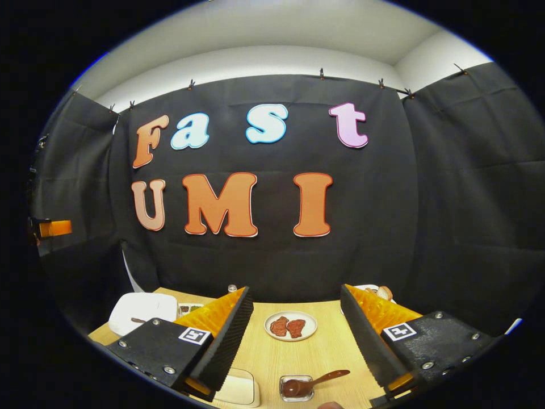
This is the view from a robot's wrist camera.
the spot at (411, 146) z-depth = 28.6 inches
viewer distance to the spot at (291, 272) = 30.8 inches
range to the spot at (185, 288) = 32.8 inches
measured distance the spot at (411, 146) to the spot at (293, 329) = 44.7 inches
